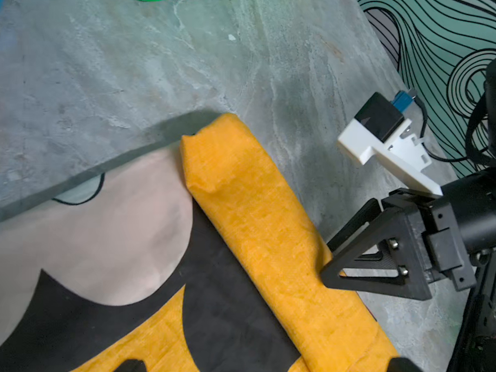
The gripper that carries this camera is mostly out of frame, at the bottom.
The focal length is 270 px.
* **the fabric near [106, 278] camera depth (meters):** 0.180
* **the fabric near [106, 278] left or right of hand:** left
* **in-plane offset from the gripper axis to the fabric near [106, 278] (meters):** left by 0.106 / down by 0.030
